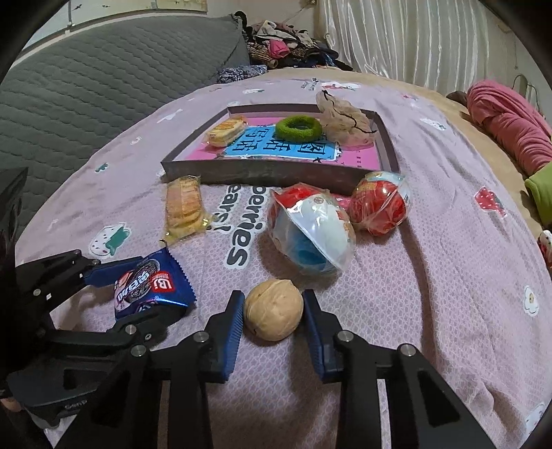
How far does the surface at column 155, row 227 lie from the point of view of this shot?
1. 29.6 cm
2. 20.2 cm
2. 20.2 cm
How far is it from the surface at column 426, row 123 over to the surface at column 219, row 337?
1. 96.2 cm
2. 55.0 cm
3. 168.6 cm
2. 55.0 cm
What's the camera's distance to the surface at column 219, row 337?
1. 16.0 cm
2. 3.7 cm
3. 7.7 cm
4. 33.5 cm
3. 7.7 cm
Going by depth from the camera, is the surface at column 166, row 294 the nearer one relative to the surface at column 426, row 123?
1. No
2. Yes
2. Yes
